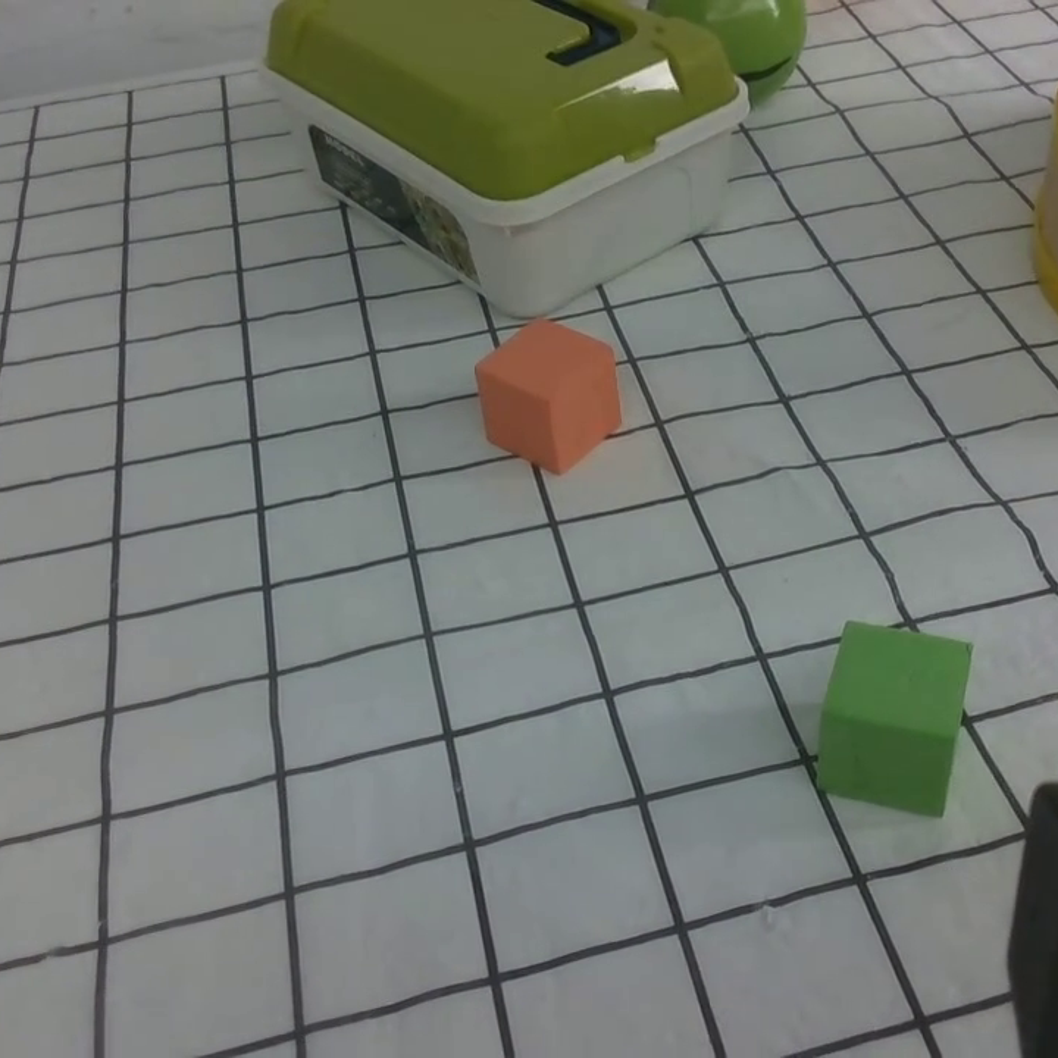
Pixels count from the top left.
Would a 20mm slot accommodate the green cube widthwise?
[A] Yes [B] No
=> B
